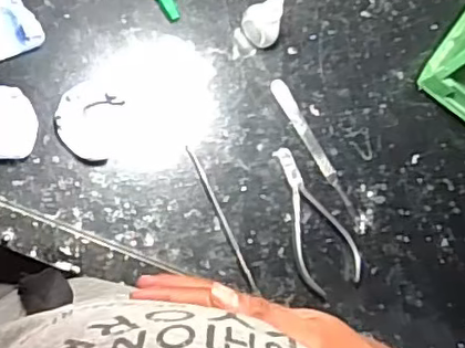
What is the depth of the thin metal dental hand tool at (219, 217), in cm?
55.4
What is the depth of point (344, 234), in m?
0.553
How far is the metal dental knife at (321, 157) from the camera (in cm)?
57.1
